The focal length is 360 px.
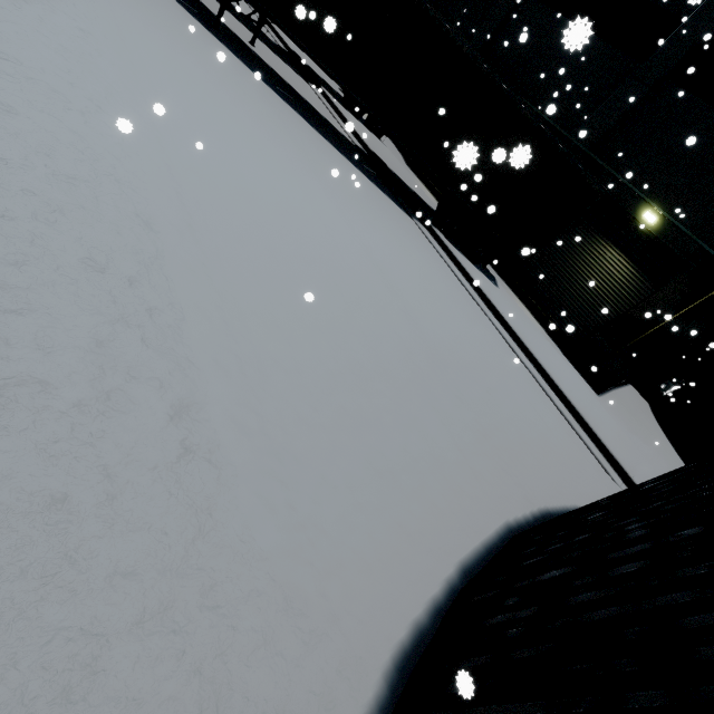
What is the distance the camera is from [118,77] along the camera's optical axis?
5.42 m

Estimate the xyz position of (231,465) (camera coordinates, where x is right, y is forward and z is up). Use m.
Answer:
(-0.95, 2.71, -0.83)

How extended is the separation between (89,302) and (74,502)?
1521 millimetres

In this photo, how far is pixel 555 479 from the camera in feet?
20.2

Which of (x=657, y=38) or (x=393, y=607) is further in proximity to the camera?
(x=657, y=38)

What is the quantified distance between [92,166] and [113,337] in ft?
7.43

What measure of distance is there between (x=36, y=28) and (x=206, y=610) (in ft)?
23.3

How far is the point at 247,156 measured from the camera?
6559 mm

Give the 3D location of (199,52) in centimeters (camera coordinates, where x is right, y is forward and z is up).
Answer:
(-384, 868, 739)

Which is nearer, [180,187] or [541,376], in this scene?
[180,187]

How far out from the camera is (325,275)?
5.57 meters

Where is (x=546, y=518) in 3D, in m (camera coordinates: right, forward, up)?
(2.73, 5.16, -2.33)

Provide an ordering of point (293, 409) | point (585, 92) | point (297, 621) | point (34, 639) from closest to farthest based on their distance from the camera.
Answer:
point (34, 639)
point (297, 621)
point (293, 409)
point (585, 92)

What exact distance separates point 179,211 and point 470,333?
20.6 feet

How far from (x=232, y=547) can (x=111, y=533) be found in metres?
0.70

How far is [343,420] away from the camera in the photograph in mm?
3777

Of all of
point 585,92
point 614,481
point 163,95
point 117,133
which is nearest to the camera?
point 117,133

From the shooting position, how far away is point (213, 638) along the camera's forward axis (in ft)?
6.29

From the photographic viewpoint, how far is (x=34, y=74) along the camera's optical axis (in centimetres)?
399

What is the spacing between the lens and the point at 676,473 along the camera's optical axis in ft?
10.9

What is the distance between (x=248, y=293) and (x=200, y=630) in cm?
313

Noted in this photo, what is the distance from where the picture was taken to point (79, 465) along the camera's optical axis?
2.05 m

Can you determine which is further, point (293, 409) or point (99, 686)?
point (293, 409)
